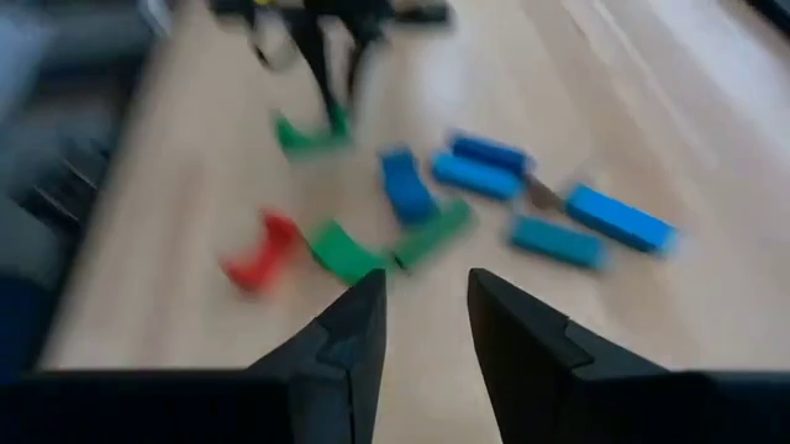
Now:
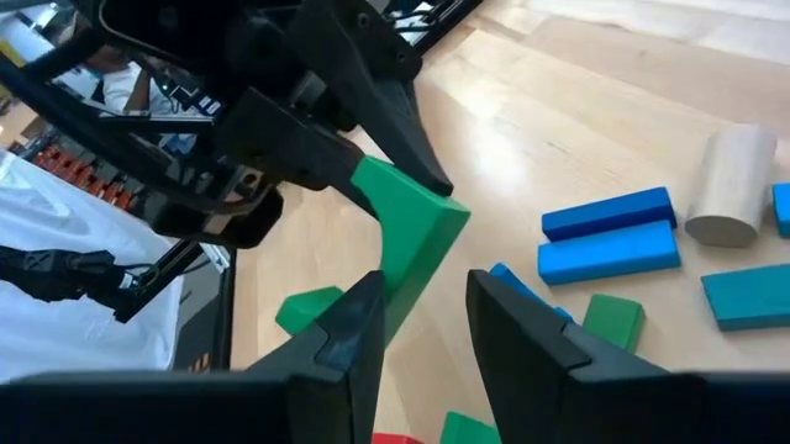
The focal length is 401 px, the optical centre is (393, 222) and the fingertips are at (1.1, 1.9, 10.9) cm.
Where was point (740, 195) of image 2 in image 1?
[560, 179]
